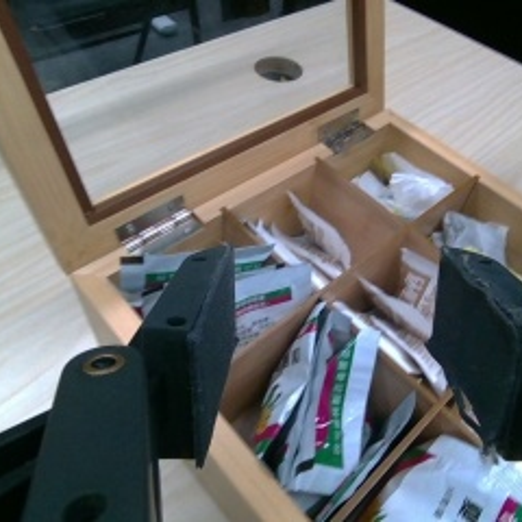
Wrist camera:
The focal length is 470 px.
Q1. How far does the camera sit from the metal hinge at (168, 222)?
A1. roughly 23.6 centimeters

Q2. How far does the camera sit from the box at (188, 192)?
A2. roughly 24.0 centimeters

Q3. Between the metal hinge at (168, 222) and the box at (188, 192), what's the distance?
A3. roughly 1.9 centimeters

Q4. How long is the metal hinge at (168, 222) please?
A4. roughly 3.4 centimeters

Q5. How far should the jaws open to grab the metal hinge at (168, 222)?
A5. roughly 1.8 centimeters

